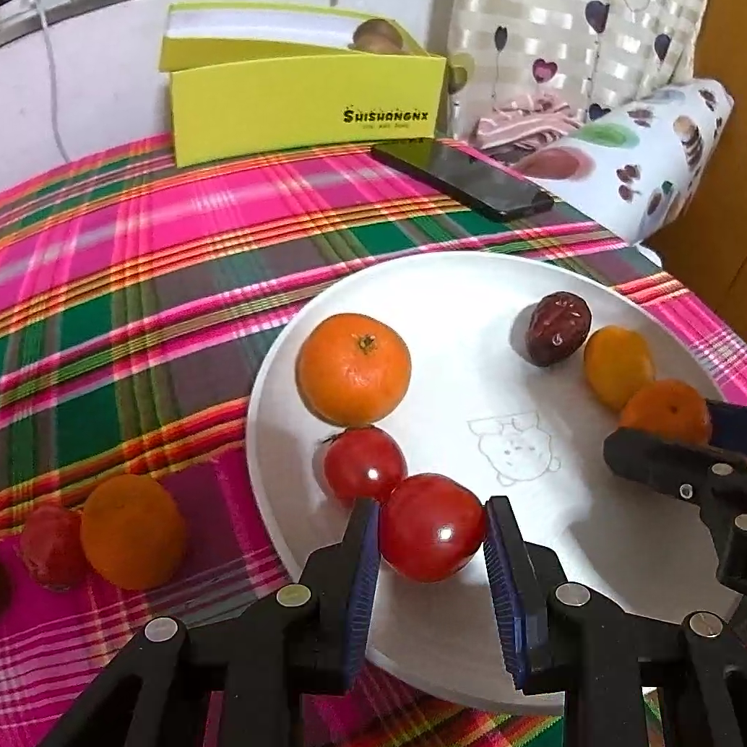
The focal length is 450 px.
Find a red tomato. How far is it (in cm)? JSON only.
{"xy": [433, 524], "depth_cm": 10.8}
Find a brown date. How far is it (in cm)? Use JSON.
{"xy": [561, 318], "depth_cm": 18.9}
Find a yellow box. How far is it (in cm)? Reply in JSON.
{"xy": [248, 94], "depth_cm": 30.1}
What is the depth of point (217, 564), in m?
0.12
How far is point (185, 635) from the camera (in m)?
0.06
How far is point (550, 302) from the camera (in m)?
0.19
